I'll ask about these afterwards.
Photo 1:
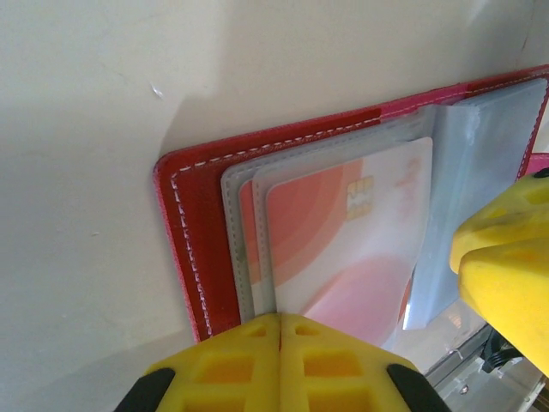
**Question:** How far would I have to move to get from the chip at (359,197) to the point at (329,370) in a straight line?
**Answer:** about 4.3 centimeters

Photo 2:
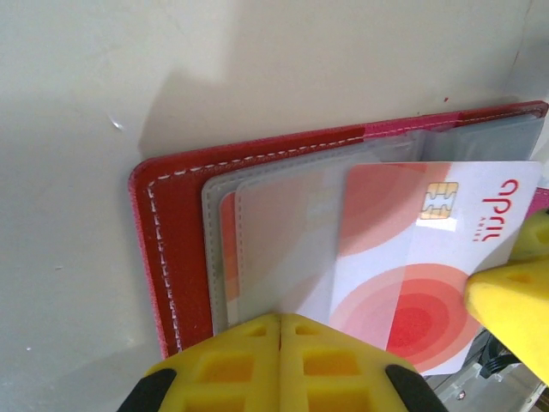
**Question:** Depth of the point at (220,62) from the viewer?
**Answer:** about 6.1 centimeters

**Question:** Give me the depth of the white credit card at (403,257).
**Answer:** about 10.2 centimeters

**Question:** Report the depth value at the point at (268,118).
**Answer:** about 7.1 centimeters

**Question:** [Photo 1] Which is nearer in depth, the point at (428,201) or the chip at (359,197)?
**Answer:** the chip at (359,197)

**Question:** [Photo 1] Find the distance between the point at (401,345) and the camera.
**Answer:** about 17.4 centimeters

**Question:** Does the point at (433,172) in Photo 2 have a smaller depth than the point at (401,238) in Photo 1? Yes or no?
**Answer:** yes

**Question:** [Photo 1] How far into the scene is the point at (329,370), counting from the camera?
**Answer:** about 7.3 centimeters

